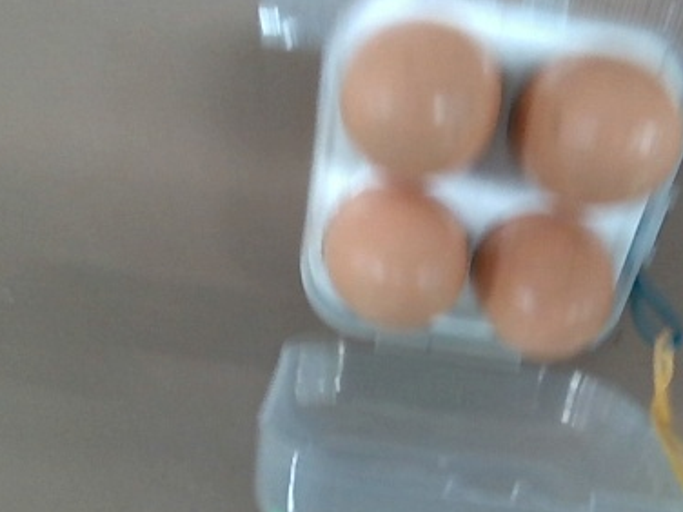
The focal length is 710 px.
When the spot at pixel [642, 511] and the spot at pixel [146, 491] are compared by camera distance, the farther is the spot at pixel [146, 491].
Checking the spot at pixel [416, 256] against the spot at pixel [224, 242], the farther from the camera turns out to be the spot at pixel [224, 242].
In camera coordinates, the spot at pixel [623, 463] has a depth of 9 inches.
